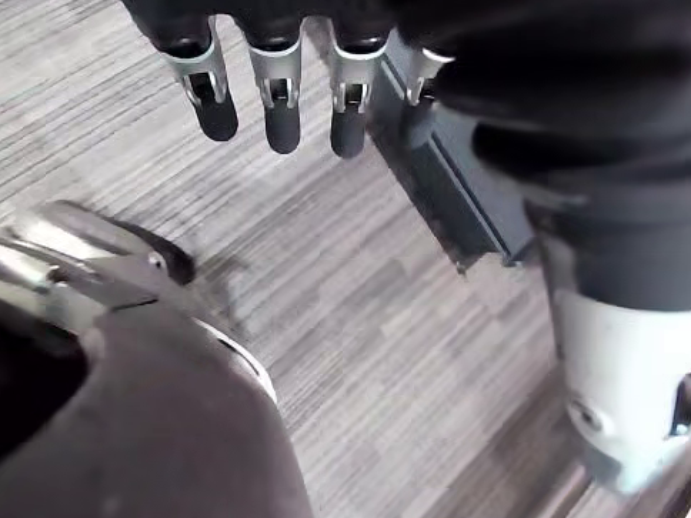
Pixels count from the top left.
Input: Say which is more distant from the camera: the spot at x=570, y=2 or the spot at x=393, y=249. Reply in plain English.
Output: I think the spot at x=393, y=249.
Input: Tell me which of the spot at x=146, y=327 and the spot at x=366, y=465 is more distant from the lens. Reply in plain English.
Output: The spot at x=366, y=465 lies farther out.
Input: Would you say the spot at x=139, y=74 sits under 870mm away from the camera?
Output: Yes
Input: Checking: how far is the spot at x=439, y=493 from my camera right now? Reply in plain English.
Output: Depth: 709mm.
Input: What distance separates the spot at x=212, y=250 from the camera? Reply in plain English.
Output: 592mm.
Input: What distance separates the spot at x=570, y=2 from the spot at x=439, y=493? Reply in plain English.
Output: Roughly 784mm in a straight line.
